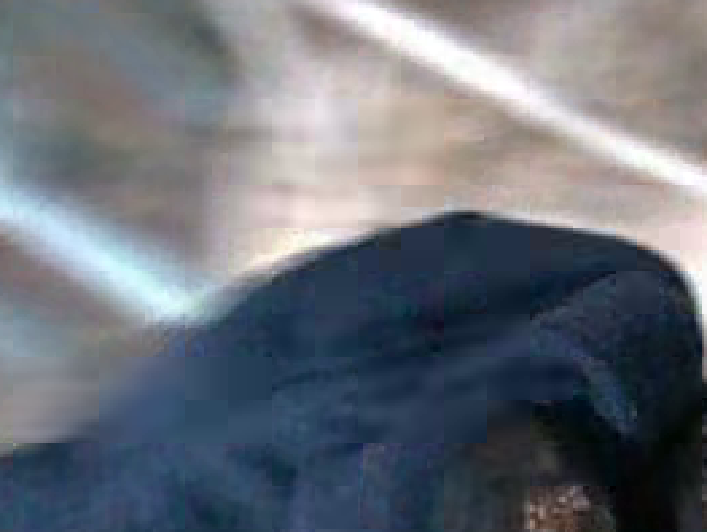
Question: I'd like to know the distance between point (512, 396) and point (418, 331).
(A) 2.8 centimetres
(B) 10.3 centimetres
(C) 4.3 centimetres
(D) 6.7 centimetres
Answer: (A)

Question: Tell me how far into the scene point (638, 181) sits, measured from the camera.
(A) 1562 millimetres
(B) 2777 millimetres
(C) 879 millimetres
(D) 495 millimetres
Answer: (C)

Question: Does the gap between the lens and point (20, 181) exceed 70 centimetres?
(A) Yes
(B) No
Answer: (A)

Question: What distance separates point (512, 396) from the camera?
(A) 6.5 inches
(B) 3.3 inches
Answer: (B)

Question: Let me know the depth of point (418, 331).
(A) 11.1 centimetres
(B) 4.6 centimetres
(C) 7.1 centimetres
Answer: (A)

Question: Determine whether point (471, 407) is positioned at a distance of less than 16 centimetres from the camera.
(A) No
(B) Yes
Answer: (B)

